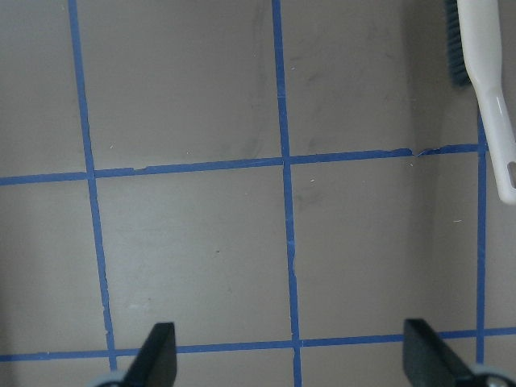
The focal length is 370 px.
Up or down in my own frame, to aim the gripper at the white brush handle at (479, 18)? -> up
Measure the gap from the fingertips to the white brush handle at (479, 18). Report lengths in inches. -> 15.3
